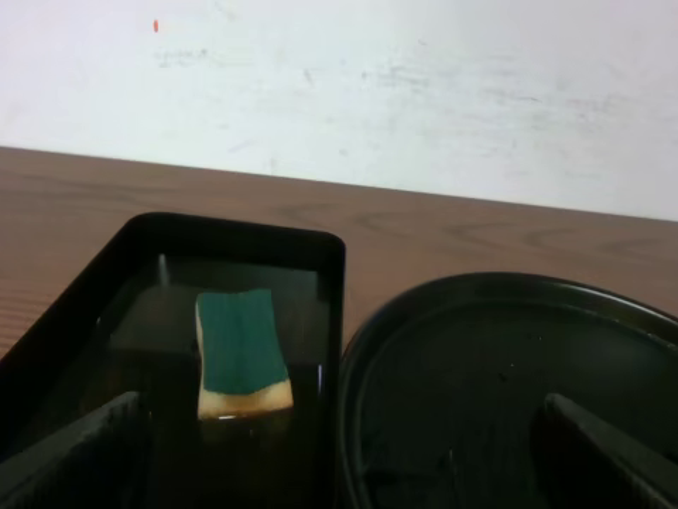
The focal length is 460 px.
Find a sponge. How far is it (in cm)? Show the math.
Pixel: (246, 386)
Edge pixels: (201, 354), (282, 353)
Span in pixels = √((282 - 201)² + (354 - 353)²) = 81 px
Real span ≈ 5.0 cm
Distance from the camera = focal length × real span / span in pixels = 460 × 5.0 / 81 = 28.4 cm
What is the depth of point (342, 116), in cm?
58.0
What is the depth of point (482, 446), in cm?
28.5
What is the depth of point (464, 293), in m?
0.419
